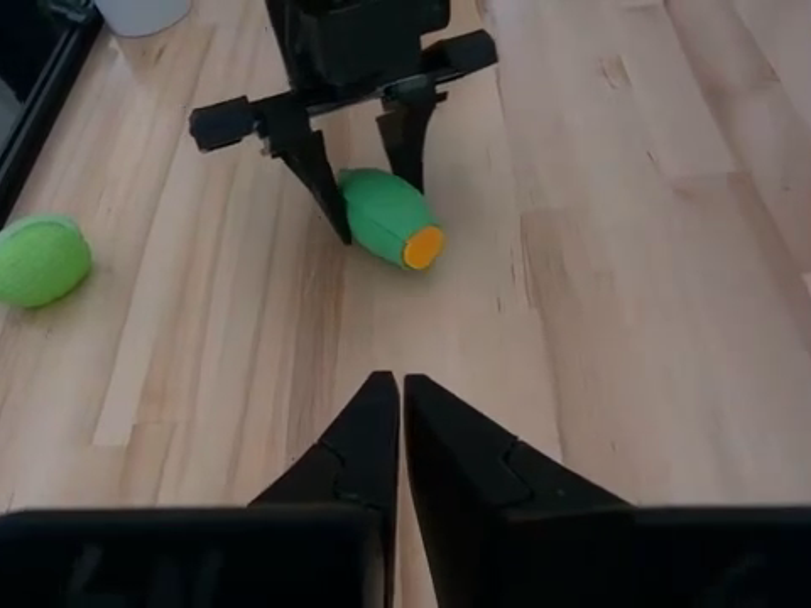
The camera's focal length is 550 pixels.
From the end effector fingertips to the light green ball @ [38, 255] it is 32.6 centimeters.
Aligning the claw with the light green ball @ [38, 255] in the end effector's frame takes 21.4 centimeters to the left and 3.2 centimeters down.
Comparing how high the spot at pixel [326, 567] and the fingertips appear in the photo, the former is lower.
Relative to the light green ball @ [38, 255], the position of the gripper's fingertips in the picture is lower.
